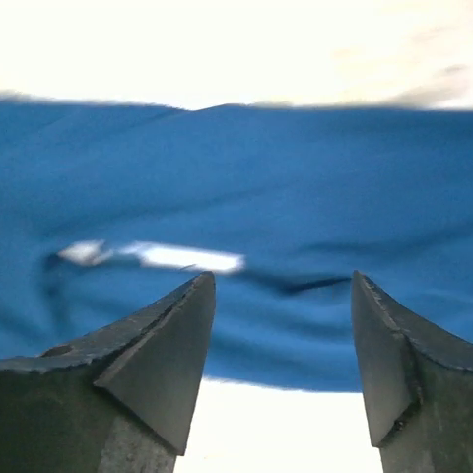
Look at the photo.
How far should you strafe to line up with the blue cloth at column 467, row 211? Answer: 10.9 cm right.
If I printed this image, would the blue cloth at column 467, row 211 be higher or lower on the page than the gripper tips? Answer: Higher.
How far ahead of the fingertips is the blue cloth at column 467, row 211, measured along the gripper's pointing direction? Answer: 7.9 cm.
